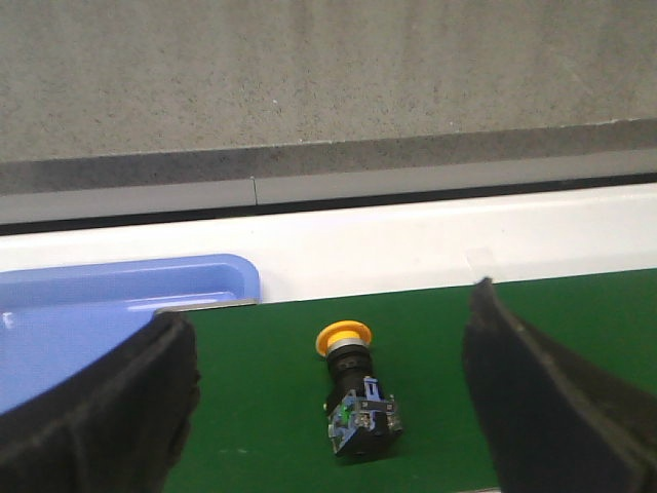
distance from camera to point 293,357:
35.7 cm
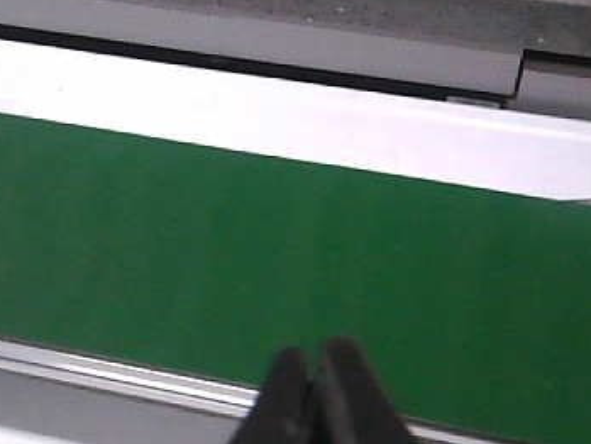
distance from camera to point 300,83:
62.7 cm
